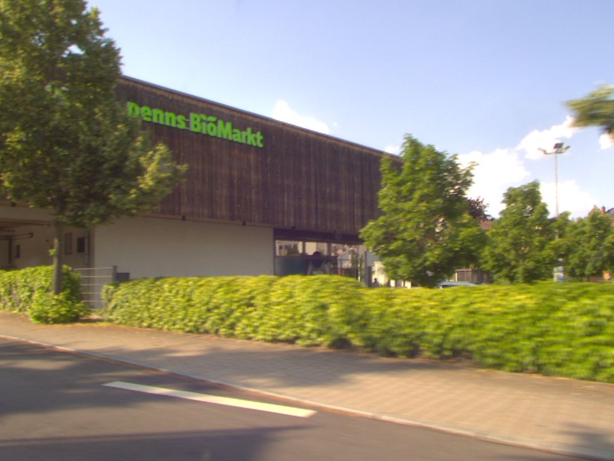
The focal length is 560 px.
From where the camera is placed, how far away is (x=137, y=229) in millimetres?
27938

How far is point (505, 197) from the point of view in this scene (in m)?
26.0

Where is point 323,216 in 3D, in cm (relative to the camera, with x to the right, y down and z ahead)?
(96, -77, 3292)

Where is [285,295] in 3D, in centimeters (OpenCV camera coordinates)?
(-37, 106, 942)

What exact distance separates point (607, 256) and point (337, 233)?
1654 centimetres

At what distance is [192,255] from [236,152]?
245 inches

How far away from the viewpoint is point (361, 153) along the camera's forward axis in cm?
3631

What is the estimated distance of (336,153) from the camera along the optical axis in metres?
34.3

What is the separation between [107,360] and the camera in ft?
27.8

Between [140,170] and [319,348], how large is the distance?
18.2 feet

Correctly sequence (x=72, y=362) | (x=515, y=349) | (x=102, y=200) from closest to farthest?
(x=515, y=349), (x=72, y=362), (x=102, y=200)

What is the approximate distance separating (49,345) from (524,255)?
2106 centimetres

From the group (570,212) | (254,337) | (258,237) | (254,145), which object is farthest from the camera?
(258,237)

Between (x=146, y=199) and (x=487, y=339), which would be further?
(x=146, y=199)

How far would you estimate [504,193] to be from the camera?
25954 mm

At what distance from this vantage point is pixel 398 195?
19777 millimetres

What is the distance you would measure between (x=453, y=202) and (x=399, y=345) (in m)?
11.7

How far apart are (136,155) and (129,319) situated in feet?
11.5

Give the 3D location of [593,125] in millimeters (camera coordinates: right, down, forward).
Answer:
(2831, -994, 5698)

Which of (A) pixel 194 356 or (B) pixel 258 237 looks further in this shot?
(B) pixel 258 237

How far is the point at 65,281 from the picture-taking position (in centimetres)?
1443

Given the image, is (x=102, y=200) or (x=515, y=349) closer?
(x=515, y=349)

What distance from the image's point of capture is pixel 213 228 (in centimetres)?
3167
